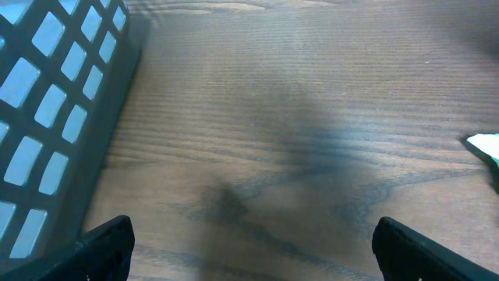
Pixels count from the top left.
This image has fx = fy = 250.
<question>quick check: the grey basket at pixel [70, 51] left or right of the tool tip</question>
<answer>I'd say left.</answer>
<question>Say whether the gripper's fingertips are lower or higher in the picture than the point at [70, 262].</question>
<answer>The gripper's fingertips are higher in the picture.</answer>
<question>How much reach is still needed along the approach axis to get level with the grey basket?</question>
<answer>That'd be 10.1cm.</answer>
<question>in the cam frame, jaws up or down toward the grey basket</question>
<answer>That's a move up.</answer>
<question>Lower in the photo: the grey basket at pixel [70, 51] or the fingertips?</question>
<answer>The fingertips are lower in the photo.</answer>
